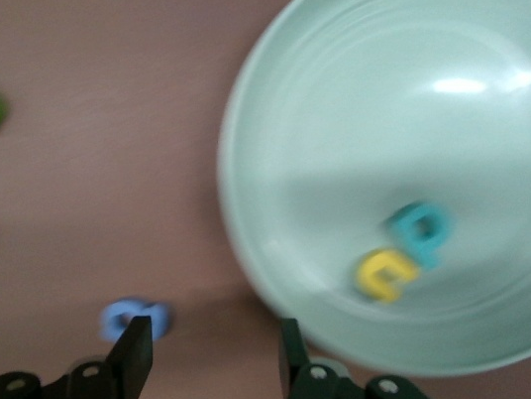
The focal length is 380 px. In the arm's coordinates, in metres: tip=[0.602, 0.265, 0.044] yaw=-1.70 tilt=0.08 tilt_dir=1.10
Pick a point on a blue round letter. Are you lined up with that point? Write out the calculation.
Blue round letter: pixel (115, 322)
Going straight down, the gripper lands at: (228, 298)
Offset right in the image ≈ -0.062 m
Offset up in the image ≈ -0.012 m
Image right, in the arm's axes = (cos(yaw), sin(yaw)) = (cos(-1.70), sin(-1.70)) = (-0.129, -0.992)
Image up, in the arm's axes = (-sin(yaw), cos(yaw)) = (0.992, -0.129)
Move = offset right × image right + offset up × image up = -0.062 × (-0.129, -0.992) + (-0.012) × (0.992, -0.129) = (-0.004, 0.063) m
Target = tip + move = (0.602, 0.265) + (-0.004, 0.063) = (0.598, 0.328) m
Length of the move = √((-0.004)² + 0.063²) = 0.063 m
Lined up (within 0.02 m)? 0.063 ≥ 0.02, so no
